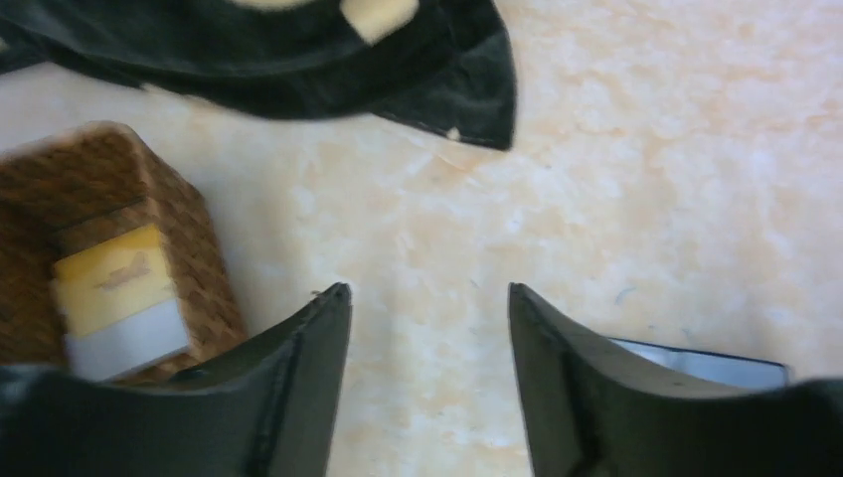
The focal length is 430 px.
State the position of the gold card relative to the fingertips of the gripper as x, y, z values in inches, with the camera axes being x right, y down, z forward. (-7.8, 0.2, 4.6)
